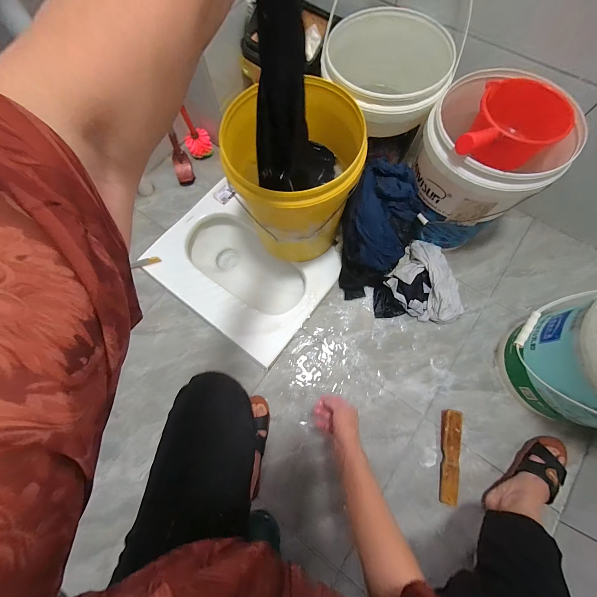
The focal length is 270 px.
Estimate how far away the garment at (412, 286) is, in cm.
77.6
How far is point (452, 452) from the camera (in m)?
0.650
